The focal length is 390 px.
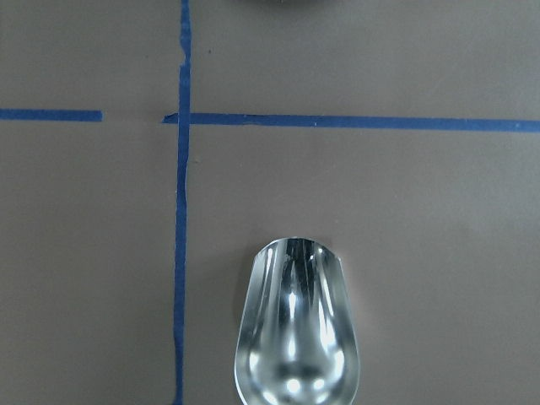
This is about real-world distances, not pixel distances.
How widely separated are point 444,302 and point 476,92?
0.18m

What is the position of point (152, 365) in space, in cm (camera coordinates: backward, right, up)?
(-35.1, -10.7, -14.8)

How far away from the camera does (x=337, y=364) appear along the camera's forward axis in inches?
13.22

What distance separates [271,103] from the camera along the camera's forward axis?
33.6 centimetres

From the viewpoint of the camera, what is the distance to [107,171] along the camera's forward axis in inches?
13.54

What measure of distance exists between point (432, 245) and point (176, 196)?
0.743 ft

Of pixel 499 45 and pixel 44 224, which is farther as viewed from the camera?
pixel 44 224

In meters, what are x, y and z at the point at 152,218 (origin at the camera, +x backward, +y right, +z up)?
(-0.345, -0.105, -0.016)

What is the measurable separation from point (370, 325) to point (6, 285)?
330mm

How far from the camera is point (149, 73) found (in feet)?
1.11

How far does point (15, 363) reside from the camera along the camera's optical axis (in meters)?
0.36

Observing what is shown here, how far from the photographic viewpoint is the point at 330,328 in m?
0.34

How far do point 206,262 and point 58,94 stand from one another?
0.20 m

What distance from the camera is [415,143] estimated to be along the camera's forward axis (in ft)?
1.09

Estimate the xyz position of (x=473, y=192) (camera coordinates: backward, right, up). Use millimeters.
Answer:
(-334, 174, 7)

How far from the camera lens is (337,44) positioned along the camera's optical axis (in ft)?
1.09

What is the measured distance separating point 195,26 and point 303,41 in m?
0.09

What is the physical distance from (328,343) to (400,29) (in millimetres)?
274

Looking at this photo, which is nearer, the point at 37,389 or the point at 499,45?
the point at 499,45

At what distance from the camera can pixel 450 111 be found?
33.1cm
